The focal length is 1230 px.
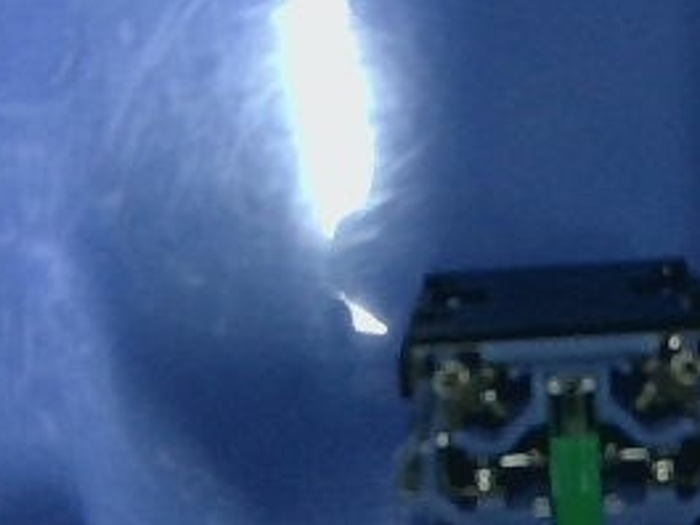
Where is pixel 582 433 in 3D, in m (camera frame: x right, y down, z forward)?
(0.026, 0.019, 0.134)

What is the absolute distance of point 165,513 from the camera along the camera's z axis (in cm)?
17.8

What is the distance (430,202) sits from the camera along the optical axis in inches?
6.35

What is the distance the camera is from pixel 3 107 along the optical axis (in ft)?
0.532

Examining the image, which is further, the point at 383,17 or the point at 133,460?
the point at 133,460

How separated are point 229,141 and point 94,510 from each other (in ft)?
0.186

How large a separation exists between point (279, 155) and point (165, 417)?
0.133ft

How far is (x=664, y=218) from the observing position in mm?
159

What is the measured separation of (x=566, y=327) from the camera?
13.9 cm

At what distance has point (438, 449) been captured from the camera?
135mm

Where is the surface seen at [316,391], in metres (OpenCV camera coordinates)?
(-0.004, 0.018, 0.171)

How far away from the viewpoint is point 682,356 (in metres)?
0.135

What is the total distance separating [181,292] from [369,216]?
27 mm

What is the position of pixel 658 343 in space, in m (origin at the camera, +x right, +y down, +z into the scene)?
(0.035, 0.009, 0.136)

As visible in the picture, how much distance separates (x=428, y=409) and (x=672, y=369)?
0.028 m

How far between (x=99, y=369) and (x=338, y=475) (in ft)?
0.117

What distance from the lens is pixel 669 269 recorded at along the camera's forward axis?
15.5 cm

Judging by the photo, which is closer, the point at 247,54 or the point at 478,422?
the point at 478,422

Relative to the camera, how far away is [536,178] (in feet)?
0.522

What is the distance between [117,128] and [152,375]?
0.034 metres

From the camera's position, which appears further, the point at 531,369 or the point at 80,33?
the point at 80,33
